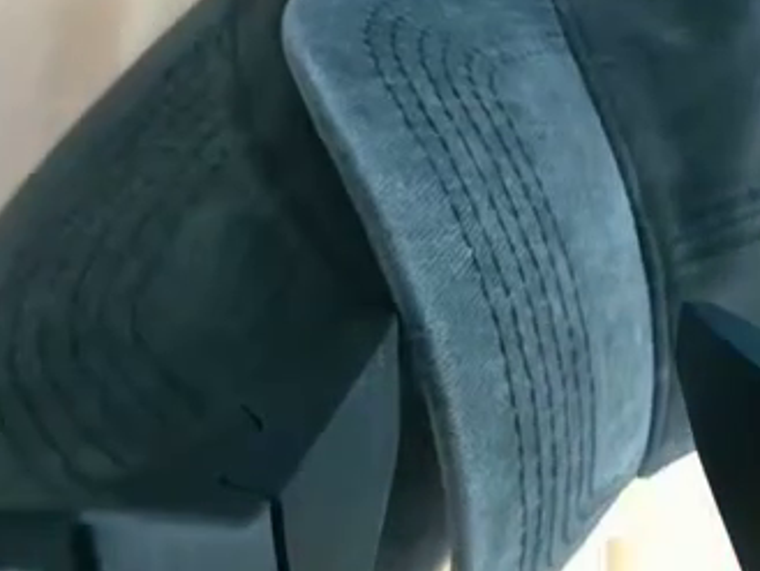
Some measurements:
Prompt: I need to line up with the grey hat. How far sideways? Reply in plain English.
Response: Lining my fingers up with the grey hat takes a sideways move of 8mm to the left.

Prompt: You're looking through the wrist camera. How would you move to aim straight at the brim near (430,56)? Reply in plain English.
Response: Aligning the claw with the brim near (430,56) in the gripper's frame takes 20mm to the left and 38mm up.

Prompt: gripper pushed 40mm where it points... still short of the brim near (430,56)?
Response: no

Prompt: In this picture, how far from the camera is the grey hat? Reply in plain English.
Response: The grey hat has a depth from the camera of 118mm.

